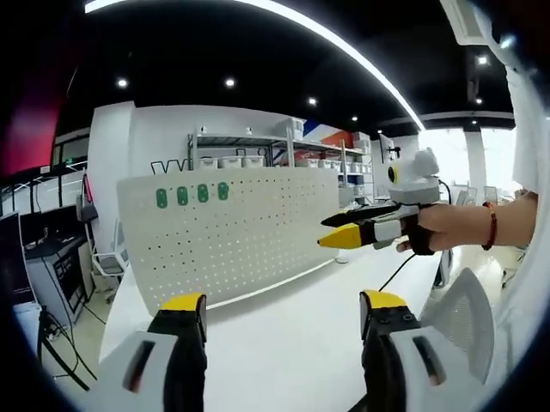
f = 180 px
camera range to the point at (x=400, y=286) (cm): 43.6
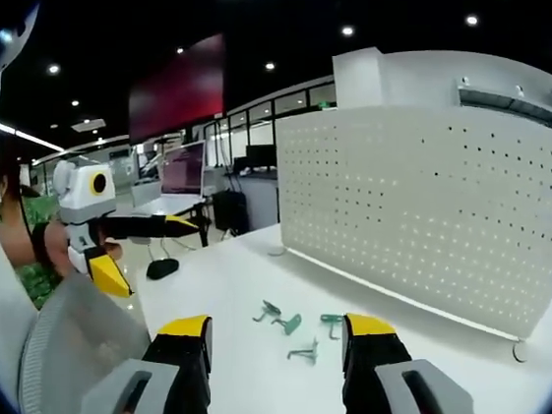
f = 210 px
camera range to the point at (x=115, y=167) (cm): 461.3
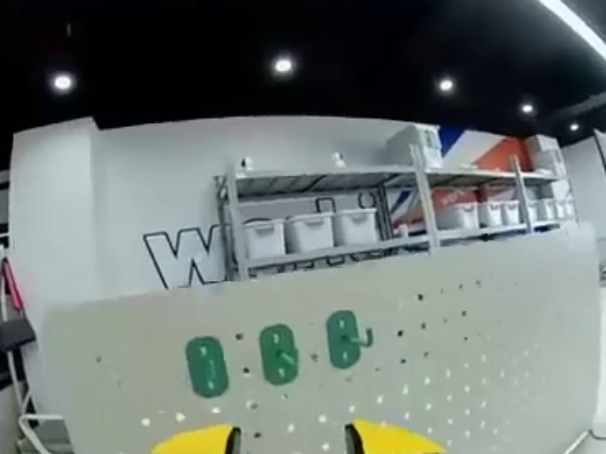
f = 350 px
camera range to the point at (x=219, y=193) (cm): 268.0
